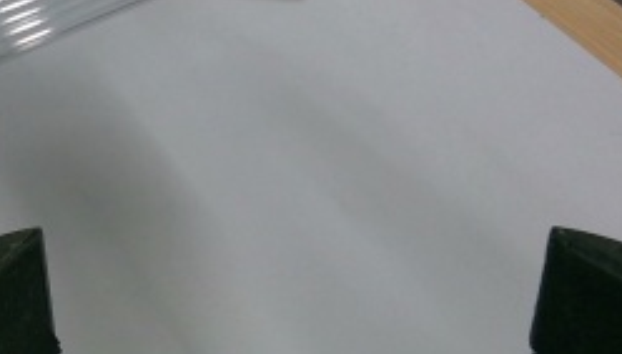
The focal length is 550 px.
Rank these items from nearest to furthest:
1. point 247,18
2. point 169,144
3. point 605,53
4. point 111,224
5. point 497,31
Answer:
point 111,224, point 169,144, point 247,18, point 497,31, point 605,53

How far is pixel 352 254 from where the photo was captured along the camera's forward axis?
0.280 metres

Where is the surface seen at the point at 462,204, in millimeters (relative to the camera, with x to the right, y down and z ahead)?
(81, 16, 309)

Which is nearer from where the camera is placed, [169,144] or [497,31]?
[169,144]

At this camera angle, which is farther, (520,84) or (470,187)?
(520,84)

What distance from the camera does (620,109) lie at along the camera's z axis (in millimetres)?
370

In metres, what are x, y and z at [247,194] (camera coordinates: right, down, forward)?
(-0.035, 0.010, 0.288)

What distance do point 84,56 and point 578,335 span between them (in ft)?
1.008

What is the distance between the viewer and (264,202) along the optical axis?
28.7cm

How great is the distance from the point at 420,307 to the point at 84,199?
0.178 meters

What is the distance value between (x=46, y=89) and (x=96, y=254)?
0.111 m

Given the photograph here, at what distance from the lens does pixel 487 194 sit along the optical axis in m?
0.316

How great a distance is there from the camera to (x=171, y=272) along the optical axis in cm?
25.7

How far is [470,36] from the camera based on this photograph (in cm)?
38.4

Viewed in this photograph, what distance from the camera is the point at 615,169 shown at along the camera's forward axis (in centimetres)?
34.3

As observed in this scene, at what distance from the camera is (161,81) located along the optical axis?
31.8 cm

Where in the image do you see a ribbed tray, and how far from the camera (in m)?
(3, 16), 0.320 m

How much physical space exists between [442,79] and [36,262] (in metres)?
0.314
